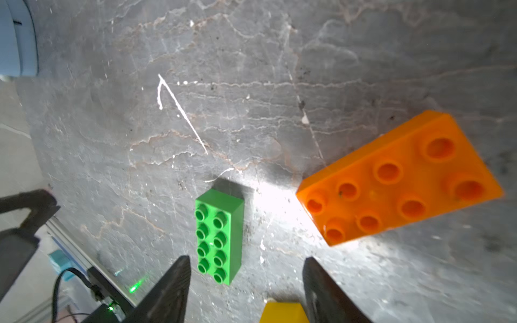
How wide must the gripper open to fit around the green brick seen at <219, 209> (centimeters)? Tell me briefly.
My estimate is 3.4 cm.
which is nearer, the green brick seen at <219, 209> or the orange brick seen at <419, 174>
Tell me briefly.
It's the orange brick.
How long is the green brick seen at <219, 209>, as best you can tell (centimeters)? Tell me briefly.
Around 6.6 cm long.
